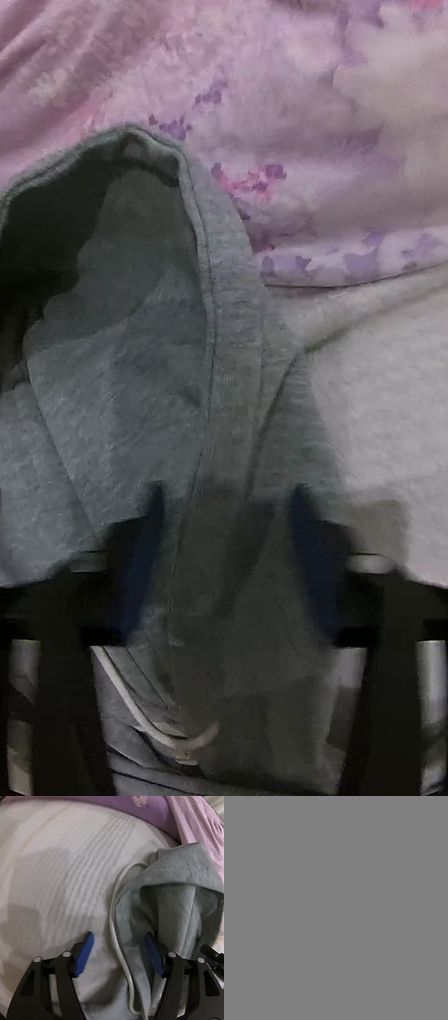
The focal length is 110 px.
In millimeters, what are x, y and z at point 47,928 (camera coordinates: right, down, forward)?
(-79, 25, 109)

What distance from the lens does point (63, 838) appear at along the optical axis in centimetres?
12.5

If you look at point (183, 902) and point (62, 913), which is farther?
point (62, 913)

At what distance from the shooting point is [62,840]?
0.125 m

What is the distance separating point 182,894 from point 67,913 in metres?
0.129

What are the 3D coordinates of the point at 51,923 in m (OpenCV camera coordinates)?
(-0.073, 0.019, 0.111)

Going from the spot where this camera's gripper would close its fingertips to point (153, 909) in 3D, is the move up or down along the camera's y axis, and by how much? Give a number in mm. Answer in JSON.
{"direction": "up", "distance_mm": 32}

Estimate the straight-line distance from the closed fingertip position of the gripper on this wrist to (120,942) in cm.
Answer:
1.7

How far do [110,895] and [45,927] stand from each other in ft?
0.299

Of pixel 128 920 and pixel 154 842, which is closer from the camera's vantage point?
pixel 128 920

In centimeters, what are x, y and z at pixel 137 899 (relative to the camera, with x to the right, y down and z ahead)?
(2.8, -1.0, 11.6)

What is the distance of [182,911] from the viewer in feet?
0.295

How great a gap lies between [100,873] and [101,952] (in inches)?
3.91

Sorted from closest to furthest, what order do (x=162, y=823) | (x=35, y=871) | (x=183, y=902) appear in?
(x=183, y=902), (x=35, y=871), (x=162, y=823)

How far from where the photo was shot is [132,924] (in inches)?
4.67

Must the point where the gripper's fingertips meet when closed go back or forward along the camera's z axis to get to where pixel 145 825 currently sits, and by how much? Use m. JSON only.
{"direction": "forward", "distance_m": 0.031}

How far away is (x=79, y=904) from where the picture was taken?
4.82 inches

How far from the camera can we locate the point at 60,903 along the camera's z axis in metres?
0.117

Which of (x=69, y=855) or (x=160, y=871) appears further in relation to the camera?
(x=69, y=855)

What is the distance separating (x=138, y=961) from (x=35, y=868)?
0.600 ft

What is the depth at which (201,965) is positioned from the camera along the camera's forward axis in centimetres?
5.0

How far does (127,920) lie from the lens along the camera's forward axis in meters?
0.118

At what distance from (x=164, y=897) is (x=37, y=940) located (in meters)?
0.159

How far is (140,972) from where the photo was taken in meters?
0.110

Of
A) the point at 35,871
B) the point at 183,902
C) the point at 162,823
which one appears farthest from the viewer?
the point at 162,823

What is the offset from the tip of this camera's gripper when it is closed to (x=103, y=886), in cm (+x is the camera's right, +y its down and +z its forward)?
(-2.0, -6.0, 0.1)

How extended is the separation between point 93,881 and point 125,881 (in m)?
0.039
